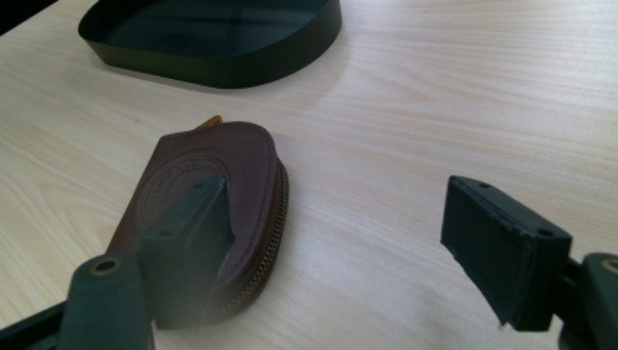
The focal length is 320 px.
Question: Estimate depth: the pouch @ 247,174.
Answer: 16.4 cm

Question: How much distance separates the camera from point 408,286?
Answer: 14.1 cm

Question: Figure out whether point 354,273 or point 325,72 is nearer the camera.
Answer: point 354,273

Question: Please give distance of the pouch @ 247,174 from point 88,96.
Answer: 23.7 cm

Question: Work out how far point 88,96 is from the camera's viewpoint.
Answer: 30.1 cm

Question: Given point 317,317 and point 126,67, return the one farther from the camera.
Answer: point 126,67

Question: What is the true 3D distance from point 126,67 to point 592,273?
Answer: 36.4 cm

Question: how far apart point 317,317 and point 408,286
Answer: 4.3 cm

